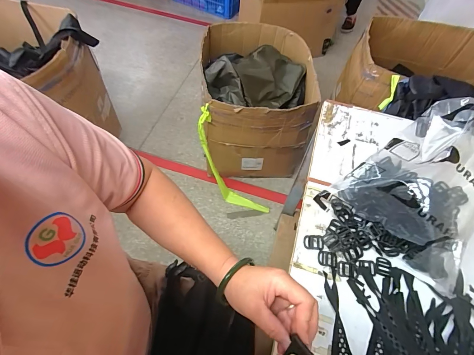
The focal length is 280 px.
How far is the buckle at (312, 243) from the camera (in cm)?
51.6
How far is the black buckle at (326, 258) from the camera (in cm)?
50.1
